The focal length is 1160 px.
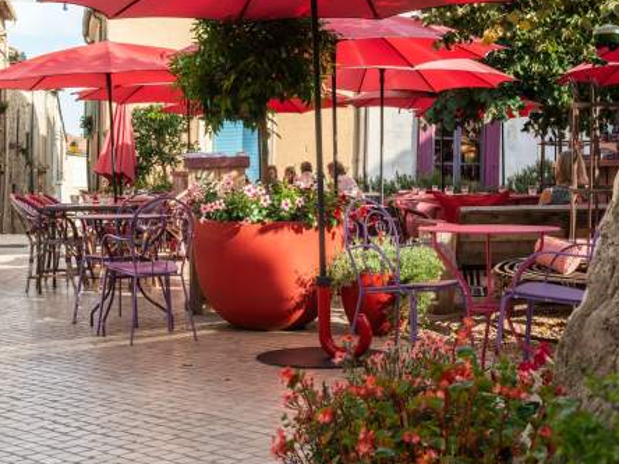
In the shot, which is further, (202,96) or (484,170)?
(484,170)

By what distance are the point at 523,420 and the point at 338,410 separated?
1.63ft

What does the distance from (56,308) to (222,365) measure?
11.0 ft

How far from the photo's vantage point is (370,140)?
73.1 feet

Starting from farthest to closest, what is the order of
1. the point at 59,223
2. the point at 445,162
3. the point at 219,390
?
the point at 445,162 → the point at 59,223 → the point at 219,390

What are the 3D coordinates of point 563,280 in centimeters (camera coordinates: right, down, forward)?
(145, 28, 672)

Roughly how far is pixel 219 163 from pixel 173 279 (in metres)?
3.48

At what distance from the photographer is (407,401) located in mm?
2973

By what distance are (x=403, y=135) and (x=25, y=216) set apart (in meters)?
12.0

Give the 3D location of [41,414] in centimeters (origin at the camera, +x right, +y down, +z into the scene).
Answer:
(-126, 86, 544)

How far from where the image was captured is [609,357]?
2666mm

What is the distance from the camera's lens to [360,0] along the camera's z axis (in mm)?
7629

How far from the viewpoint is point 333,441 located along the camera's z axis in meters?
3.01

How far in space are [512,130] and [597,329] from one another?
811 inches

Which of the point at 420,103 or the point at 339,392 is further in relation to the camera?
the point at 420,103

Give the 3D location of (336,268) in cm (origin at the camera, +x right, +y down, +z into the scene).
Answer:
(18, 24, 786)

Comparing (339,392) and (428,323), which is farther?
(428,323)

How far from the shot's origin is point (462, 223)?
9.44 metres

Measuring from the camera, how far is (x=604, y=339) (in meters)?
2.71

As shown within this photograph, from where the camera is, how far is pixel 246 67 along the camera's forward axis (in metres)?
8.39

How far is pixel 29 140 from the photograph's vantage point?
149 ft

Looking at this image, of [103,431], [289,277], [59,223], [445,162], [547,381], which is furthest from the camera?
[445,162]

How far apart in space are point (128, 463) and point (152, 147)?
55.8ft
